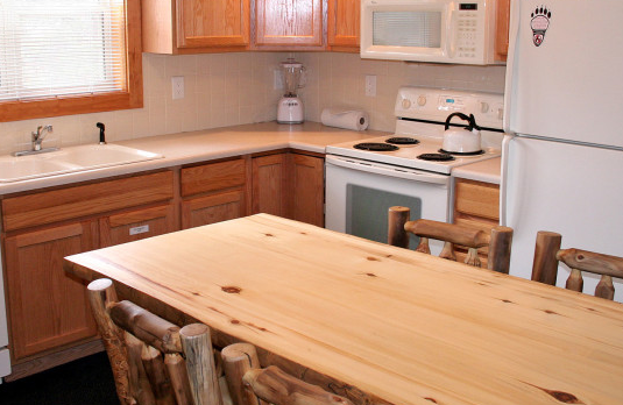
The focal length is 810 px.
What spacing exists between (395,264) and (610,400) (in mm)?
828

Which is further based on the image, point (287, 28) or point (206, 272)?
point (287, 28)

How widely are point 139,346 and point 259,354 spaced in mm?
250

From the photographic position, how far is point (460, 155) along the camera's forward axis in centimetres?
390

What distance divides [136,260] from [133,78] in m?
2.26

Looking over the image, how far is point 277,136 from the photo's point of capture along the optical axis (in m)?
4.49

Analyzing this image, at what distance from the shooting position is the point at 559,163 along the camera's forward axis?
3.14 meters

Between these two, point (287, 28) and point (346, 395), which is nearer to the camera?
point (346, 395)

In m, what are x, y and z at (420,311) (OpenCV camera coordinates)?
(0.25, 0.25, 1.89)

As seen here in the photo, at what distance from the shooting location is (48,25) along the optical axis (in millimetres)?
3954

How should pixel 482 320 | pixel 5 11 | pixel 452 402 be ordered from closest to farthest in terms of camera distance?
1. pixel 452 402
2. pixel 482 320
3. pixel 5 11

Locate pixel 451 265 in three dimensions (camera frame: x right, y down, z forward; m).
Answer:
(0.38, 0.17, 2.24)

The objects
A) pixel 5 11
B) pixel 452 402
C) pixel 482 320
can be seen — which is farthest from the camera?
pixel 5 11

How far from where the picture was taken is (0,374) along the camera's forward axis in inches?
133

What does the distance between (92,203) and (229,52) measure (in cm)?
148

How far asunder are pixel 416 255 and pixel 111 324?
92 cm

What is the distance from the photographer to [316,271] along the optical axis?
2.15 meters

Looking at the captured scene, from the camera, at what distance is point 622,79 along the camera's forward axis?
2897 mm

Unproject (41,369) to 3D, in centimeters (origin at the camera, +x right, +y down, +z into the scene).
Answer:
(-120, 74, 362)

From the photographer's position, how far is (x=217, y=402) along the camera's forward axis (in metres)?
1.52

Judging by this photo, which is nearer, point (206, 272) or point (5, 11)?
point (206, 272)

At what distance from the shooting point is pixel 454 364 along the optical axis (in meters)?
1.61

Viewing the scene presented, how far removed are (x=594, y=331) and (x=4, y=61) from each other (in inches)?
120
